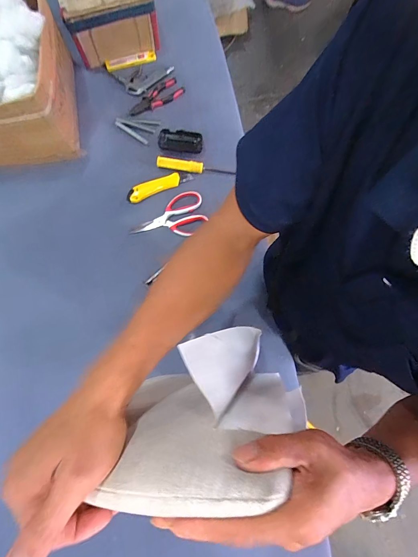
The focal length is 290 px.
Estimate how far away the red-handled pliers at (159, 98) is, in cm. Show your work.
Edge pixels: (129, 114), (176, 82)
Physical size across the line of sight: about 14.8 cm
Apparent size = sqrt((176 - 129)^2 + (114 - 82)^2) = 57 px
Distance from the camera = focal length * physical size / apparent size = 290 * 14.8 / 57 = 75.3 cm
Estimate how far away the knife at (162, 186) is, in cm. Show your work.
Edge pixels: (127, 201), (191, 174)
Physical size across the line of sight: about 17.0 cm
Apparent size = sqrt((191 - 127)^2 + (201 - 174)^2) = 69 px
Distance from the camera = focal length * physical size / apparent size = 290 * 17.0 / 69 = 71.4 cm
